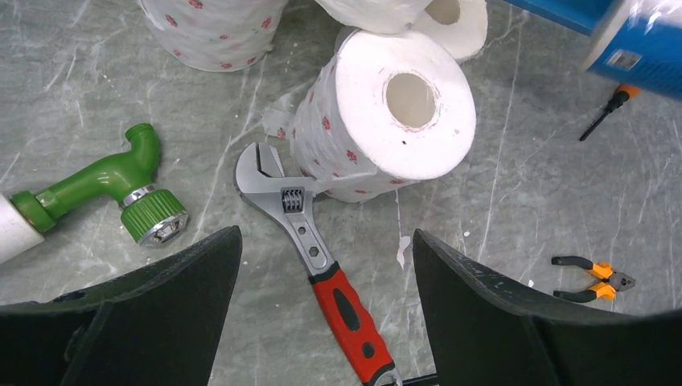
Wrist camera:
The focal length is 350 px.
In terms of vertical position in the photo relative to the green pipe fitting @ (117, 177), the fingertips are further down.
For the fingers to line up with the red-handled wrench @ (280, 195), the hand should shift 4.5 cm left.
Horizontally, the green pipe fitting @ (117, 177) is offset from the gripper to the left.
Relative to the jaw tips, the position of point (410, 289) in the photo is lower.
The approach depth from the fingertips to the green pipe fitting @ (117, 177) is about 7.7 cm.
